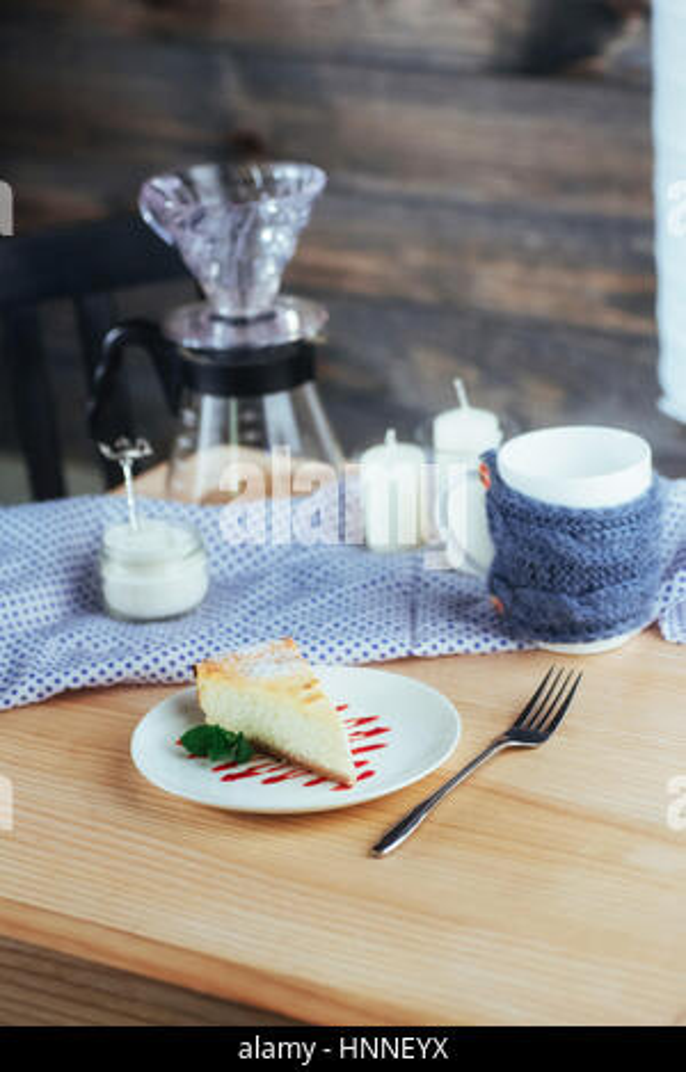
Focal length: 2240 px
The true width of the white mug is 0.12 m.
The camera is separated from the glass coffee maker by 1.37 m.
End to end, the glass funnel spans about 0.11 m.
